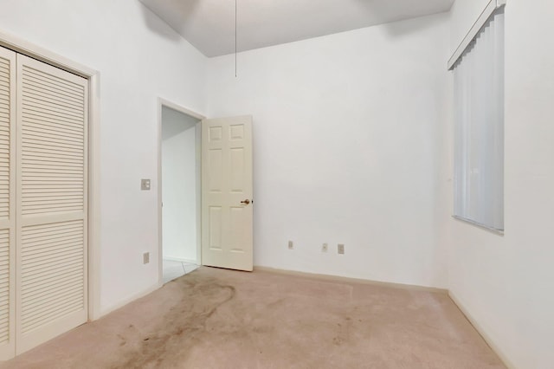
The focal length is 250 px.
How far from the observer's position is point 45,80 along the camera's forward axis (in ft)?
6.00

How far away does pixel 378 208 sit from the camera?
2.91m

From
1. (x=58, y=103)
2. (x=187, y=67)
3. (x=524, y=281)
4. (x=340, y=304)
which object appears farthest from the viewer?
(x=187, y=67)

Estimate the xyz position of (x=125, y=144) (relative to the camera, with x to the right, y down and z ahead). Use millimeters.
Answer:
(-1469, -391, 2414)

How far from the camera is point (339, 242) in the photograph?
3059 mm

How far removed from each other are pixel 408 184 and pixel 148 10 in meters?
3.40

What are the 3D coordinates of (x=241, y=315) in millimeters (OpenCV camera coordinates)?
(-319, 1166, 2207)

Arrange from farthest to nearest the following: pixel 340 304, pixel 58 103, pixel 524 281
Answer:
pixel 340 304
pixel 58 103
pixel 524 281

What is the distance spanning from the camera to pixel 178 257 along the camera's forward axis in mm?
3840

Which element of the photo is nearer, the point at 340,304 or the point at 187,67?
the point at 340,304

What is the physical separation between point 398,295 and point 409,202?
1.01 meters

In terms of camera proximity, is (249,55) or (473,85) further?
(249,55)

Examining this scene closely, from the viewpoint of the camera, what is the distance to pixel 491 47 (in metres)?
1.83

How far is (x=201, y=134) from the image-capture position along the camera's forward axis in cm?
356

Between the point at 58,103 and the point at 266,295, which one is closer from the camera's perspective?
the point at 58,103

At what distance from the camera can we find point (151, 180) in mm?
2695

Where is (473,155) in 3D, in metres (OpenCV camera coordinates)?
(1.66, -0.25, 2.10)

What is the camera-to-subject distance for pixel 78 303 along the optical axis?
80.1 inches

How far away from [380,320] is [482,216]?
3.90ft

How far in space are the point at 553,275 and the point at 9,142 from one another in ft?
10.7

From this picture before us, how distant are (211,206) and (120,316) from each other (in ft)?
5.36

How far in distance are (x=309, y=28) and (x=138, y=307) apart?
11.6 ft

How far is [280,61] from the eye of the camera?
10.9ft
